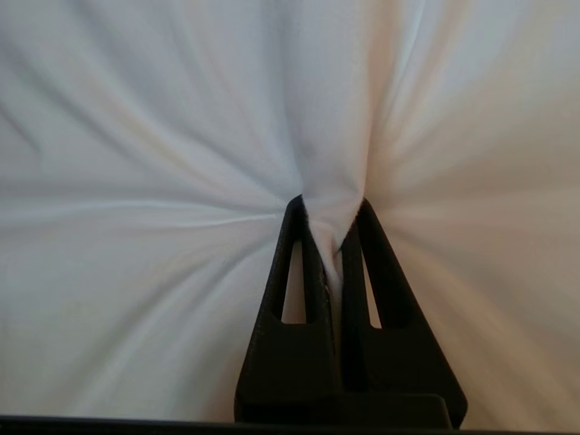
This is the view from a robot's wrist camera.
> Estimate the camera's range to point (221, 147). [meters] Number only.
0.156
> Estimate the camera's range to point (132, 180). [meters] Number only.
0.164
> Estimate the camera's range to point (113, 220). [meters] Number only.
0.165
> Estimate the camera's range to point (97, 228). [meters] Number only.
0.166
